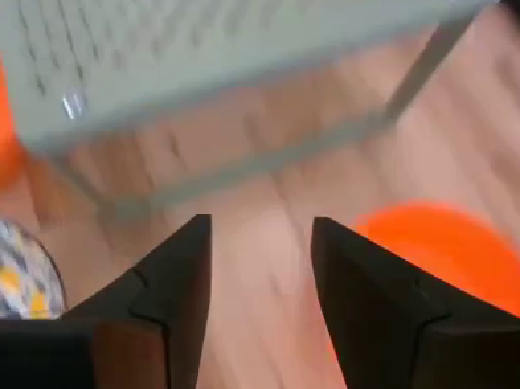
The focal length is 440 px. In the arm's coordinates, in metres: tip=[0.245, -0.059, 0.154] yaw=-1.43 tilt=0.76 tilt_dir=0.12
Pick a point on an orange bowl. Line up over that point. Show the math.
Orange bowl: at (433, 234)
Spot straight below the gripper: (231, 299)
Offset right in the picture ≈ 0.127 m
Offset up in the picture ≈ 0.039 m
Picture right, in the arm's axes = (cos(yaw), sin(yaw)) = (cos(-1.43), sin(-1.43)) = (0.140, -0.990)
Picture up, in the arm's axes = (-sin(yaw), cos(yaw)) = (0.990, 0.140)
Move = offset right × picture right + offset up × picture up = 0.127 × (0.140, -0.990) + 0.039 × (0.990, 0.140) = (0.056, -0.120) m
Target = tip + move = (0.245, -0.059) + (0.056, -0.120) = (0.301, -0.179) m
Length of the move = √(0.056² + (-0.120)²) = 0.132 m
Lined up to begin with (within 0.02 m)? 0.132 ≥ 0.02, so no
